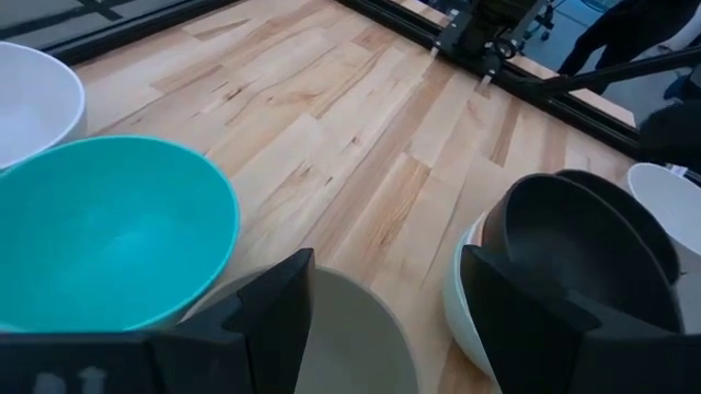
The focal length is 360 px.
- To centre the turquoise bowl seen at <121, 206> by extending the frame, which side should I extend, left or right?
- left
- Suppose a sheet of paper hides the photo's right half. Would most of the white bowl seen at <42, 92> be hidden?
- no
